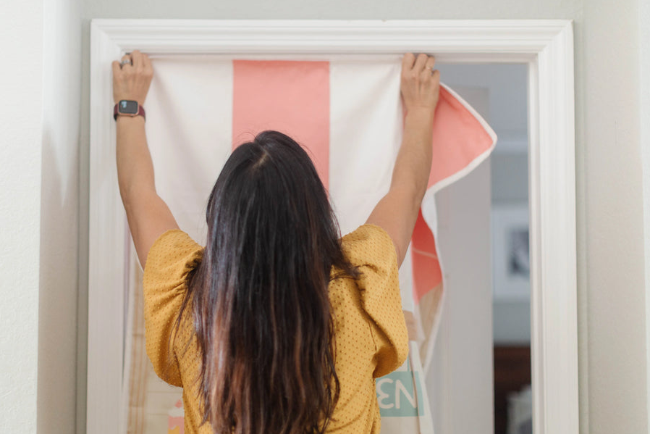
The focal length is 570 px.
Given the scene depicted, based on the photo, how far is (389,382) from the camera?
56.1 inches

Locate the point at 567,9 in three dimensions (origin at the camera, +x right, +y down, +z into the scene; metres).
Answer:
(0.57, -0.49, 1.35)

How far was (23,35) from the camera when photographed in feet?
3.36

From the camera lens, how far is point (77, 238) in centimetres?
128

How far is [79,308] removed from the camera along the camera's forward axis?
4.23 feet

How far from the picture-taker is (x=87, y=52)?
1.30 metres

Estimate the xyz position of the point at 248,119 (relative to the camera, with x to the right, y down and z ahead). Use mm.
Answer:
(-183, -234, 1355)

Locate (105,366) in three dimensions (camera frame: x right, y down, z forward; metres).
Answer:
(-0.50, 0.34, 1.27)

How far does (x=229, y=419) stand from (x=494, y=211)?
2682mm

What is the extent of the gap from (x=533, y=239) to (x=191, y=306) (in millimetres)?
858

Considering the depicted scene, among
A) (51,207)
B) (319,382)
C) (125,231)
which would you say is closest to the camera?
(319,382)

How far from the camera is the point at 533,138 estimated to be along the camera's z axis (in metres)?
1.39

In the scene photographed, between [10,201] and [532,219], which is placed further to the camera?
[532,219]

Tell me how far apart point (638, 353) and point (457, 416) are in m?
1.21

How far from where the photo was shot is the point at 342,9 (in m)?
1.32

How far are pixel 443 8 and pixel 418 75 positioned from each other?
0.55ft

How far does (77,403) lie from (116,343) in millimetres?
161

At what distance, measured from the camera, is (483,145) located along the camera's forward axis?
4.55ft

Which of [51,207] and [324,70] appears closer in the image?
[51,207]

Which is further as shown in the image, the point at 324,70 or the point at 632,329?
the point at 324,70

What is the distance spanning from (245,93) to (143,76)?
0.24m

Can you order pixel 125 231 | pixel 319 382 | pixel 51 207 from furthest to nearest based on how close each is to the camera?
1. pixel 125 231
2. pixel 51 207
3. pixel 319 382

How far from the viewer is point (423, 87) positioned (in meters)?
1.34
